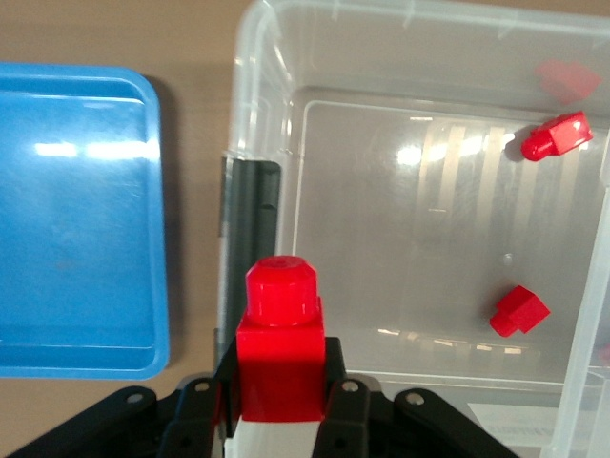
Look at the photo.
How about the red block located at (280, 331), does it exceed 0.01 m across? (yes/no)

Yes.

how long is the red block located at (280, 331)

0.061 m.

The box located at (384, 114) — depth?

0.390 m.

